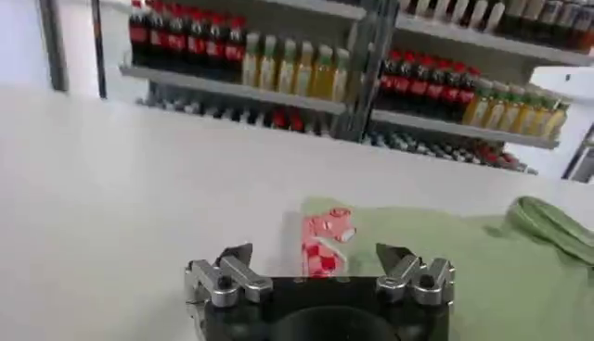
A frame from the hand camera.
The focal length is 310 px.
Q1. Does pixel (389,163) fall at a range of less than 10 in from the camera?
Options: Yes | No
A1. No

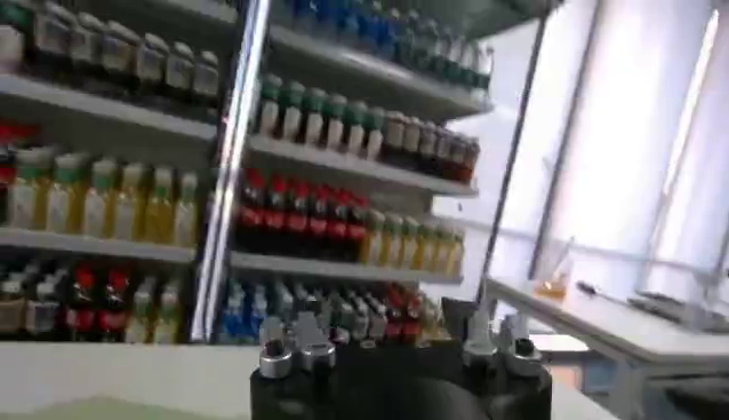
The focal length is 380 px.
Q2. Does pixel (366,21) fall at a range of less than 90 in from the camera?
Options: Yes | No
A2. Yes

